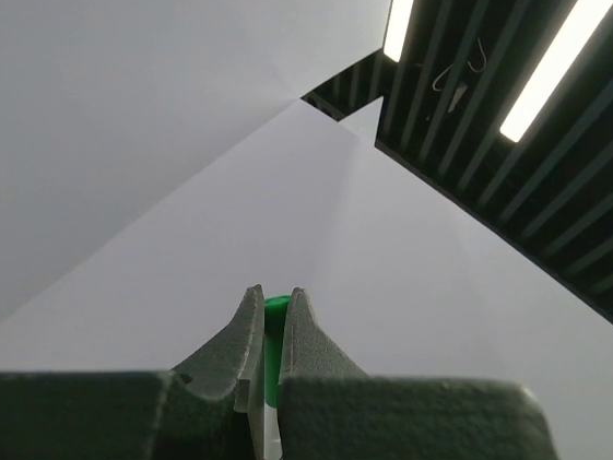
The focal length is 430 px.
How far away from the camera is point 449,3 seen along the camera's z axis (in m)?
1.742

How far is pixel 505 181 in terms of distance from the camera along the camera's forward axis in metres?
2.159

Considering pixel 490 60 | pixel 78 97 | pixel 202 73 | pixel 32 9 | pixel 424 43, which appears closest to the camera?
pixel 32 9

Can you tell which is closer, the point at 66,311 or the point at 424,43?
the point at 66,311

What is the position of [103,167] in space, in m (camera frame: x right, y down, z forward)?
(-0.353, -0.108, 0.737)

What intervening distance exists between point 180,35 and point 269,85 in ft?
0.845

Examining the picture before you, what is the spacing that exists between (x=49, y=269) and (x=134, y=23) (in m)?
0.488

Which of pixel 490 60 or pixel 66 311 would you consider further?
pixel 490 60

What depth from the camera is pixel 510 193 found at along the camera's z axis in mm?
2186

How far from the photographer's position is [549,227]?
6.984ft

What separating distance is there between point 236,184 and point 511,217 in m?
1.836

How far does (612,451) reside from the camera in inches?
24.69

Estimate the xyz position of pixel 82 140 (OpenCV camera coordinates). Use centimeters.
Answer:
(-35.4, -14.1, 67.2)

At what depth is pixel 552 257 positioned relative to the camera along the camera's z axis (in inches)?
87.03

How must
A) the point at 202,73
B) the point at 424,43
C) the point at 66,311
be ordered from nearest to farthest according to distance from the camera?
the point at 202,73
the point at 66,311
the point at 424,43

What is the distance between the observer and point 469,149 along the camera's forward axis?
2.223m

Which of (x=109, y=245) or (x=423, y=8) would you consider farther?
(x=423, y=8)

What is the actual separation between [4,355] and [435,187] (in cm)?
224.6

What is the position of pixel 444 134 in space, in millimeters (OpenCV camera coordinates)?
(728, -502, 2288)

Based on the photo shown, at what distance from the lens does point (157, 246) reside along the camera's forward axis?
0.856 meters

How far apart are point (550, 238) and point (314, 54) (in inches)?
70.65

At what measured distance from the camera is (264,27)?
77.8 centimetres

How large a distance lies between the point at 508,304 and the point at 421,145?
1852mm
